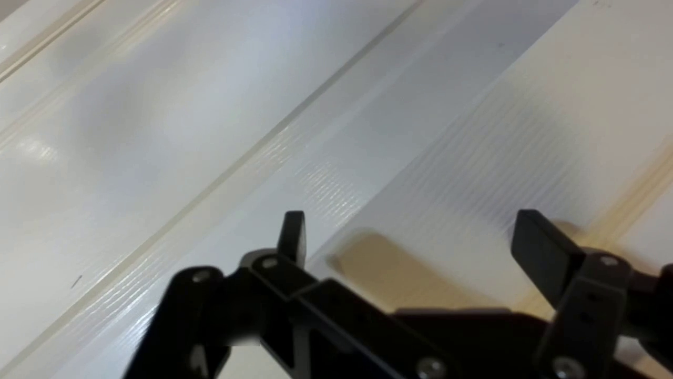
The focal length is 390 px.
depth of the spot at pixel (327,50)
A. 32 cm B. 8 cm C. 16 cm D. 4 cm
A. 32 cm
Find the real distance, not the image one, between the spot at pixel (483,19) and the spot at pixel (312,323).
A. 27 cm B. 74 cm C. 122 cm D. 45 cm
A. 27 cm
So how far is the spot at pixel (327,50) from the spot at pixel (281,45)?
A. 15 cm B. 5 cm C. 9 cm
B. 5 cm
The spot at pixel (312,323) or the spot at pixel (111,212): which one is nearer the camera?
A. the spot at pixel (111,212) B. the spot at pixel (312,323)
B. the spot at pixel (312,323)
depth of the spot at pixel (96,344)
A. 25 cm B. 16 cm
A. 25 cm
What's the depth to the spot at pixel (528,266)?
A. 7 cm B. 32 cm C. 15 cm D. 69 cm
C. 15 cm
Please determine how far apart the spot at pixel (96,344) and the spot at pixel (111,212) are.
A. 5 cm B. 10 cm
B. 10 cm
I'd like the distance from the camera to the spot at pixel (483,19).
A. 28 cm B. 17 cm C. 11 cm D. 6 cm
A. 28 cm
